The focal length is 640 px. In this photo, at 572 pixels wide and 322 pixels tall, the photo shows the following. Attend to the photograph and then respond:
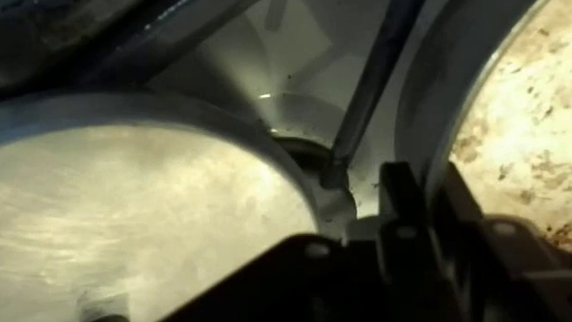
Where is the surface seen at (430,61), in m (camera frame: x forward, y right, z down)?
(0.174, 0.040, -0.028)

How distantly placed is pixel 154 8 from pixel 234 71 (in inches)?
2.08

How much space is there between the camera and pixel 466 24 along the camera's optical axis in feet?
0.531

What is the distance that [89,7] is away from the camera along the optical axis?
169mm

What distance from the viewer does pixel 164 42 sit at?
17.9cm

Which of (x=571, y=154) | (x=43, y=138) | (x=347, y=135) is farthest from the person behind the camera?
(x=571, y=154)

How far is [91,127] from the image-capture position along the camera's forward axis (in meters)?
0.169

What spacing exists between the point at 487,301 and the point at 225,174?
0.089m

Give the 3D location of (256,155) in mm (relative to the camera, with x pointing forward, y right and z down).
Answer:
(191, -9, -2)

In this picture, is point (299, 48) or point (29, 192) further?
point (299, 48)

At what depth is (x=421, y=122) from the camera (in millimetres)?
165

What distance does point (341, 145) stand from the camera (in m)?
0.204

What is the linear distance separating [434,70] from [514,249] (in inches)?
2.55

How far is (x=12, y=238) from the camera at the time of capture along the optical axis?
0.589 feet

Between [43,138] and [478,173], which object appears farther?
[478,173]

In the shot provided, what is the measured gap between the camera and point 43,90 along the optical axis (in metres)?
0.177

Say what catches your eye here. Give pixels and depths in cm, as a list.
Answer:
- round lid (51, 235): 18.2 cm

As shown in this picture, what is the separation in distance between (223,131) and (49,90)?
0.049 meters
